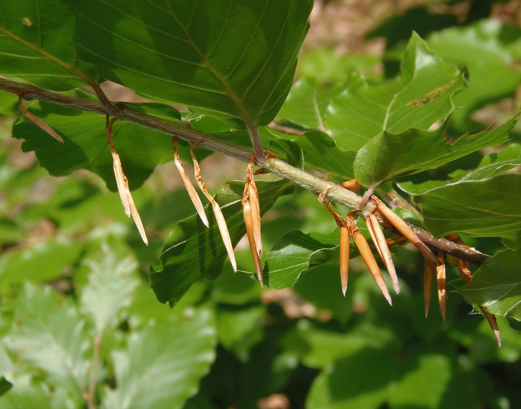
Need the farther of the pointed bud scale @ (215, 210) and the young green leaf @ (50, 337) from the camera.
the young green leaf

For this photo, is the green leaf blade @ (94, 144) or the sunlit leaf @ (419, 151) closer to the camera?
the sunlit leaf

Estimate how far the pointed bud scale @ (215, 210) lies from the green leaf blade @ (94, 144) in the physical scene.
0.052 m

